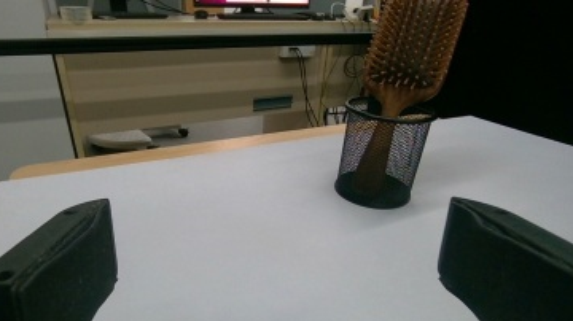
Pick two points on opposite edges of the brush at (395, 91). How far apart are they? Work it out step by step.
Real size ≈ 6.5 cm
Opposite edges: (363, 81), (423, 101)
Size in the image = √((423 − 363)² + (101 − 81)²) = 63 px
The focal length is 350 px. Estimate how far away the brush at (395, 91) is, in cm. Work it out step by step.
Depth = focal length × real size ÷ size in the image = 350 × 6.5 ÷ 63 = 36.1 cm
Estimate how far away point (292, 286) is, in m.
0.261
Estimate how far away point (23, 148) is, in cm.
129.8
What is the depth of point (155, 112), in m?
1.483
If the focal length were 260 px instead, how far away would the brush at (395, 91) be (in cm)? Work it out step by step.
Depth = focal length × real size ÷ size in the image = 260 × 6.5 ÷ 63 = 26.8 cm
